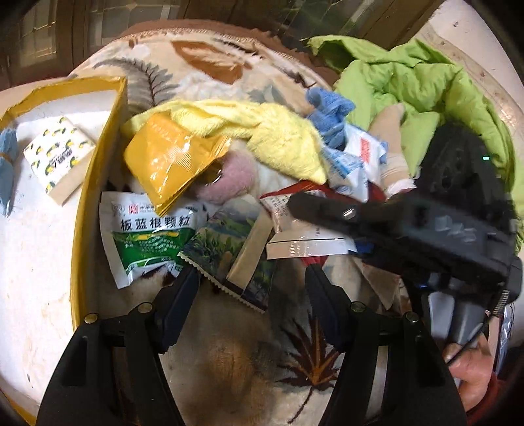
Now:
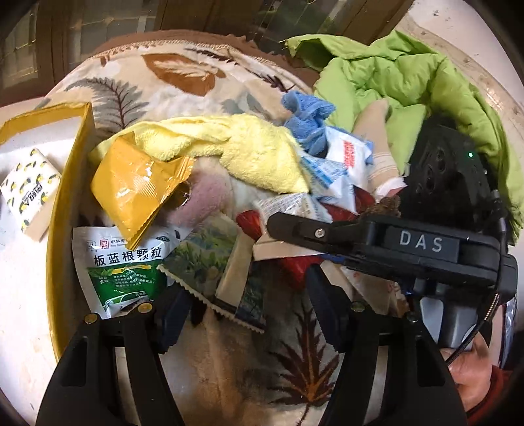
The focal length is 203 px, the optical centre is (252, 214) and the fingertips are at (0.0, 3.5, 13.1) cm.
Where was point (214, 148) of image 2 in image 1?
[244, 131]
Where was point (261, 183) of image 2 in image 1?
[284, 168]
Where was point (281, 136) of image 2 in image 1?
[306, 126]
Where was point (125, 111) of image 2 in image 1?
[156, 91]
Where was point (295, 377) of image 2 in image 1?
[302, 357]
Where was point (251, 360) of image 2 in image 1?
[266, 332]
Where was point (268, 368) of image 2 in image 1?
[280, 344]
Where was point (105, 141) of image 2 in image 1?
[139, 115]
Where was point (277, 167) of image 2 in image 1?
[301, 154]
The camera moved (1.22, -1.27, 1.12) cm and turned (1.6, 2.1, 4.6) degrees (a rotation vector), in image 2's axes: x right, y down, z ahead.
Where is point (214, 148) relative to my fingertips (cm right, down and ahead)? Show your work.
Same point in image 1: (244, 131)
Lens distortion: too large to triangulate
Estimated depth ≈ 15.8 cm
Right of the camera ≈ -3.1 cm
Down from the camera ≈ -5.5 cm
From the fingertips = (right, down, depth) - fingertips = (-3.1, -5.5, 15.8) - (0.0, 3.5, 13.1) = (-3.1, -9.0, 2.7) cm
Between the fingers? no
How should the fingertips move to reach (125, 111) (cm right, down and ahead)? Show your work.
Same point in image 1: (156, 91)
Lens distortion: too large to triangulate
Estimated depth ≈ 16.9 cm
Right of the camera ≈ -14.0 cm
Down from the camera ≈ -11.4 cm
From the fingertips = (right, down, depth) - fingertips = (-14.0, -11.4, 16.9) - (0.0, 3.5, 13.1) = (-14.0, -14.9, 3.8) cm
Between the fingers? no
